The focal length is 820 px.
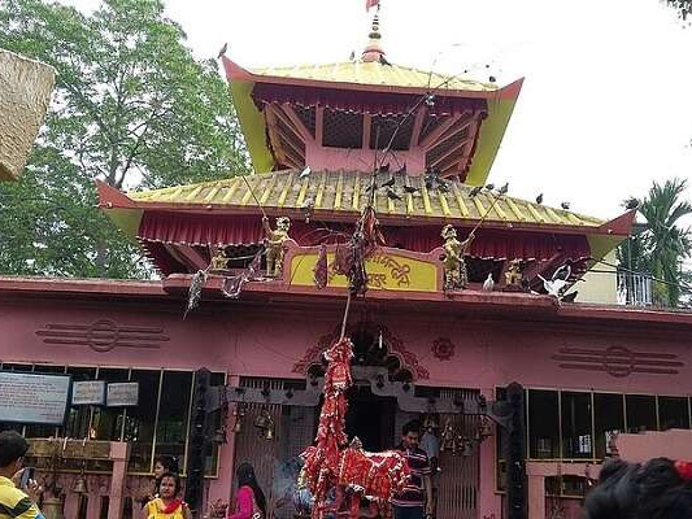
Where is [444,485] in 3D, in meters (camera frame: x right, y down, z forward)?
(1.19, 2.72, 9.87)

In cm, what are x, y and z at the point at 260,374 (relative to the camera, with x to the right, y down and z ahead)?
(-104, 139, 996)

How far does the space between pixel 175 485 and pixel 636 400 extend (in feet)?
20.4

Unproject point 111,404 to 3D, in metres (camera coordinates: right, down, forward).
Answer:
(-2.79, 1.72, 9.80)

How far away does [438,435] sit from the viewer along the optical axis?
9.72 m

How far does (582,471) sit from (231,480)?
404 cm

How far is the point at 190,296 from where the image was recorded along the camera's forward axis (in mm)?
9229

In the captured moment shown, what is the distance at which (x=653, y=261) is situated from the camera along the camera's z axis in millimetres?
30384

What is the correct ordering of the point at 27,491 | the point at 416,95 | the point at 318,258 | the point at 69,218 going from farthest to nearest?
the point at 69,218 > the point at 416,95 > the point at 318,258 > the point at 27,491

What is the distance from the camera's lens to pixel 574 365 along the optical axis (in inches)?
398

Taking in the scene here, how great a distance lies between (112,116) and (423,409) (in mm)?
18063

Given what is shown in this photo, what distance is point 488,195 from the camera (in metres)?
12.2

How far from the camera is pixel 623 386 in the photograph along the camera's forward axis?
10020 millimetres

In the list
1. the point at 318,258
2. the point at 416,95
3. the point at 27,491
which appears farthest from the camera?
the point at 416,95

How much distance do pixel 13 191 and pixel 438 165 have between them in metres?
13.0

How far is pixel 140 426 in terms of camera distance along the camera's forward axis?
10.1 meters

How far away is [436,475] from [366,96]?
5665 mm

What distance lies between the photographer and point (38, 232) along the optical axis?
74.0 ft

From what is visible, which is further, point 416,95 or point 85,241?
point 85,241

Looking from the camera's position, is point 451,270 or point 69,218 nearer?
point 451,270

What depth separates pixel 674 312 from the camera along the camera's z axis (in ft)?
32.1

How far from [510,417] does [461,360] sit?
3.59ft

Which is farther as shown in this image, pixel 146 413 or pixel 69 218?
pixel 69 218
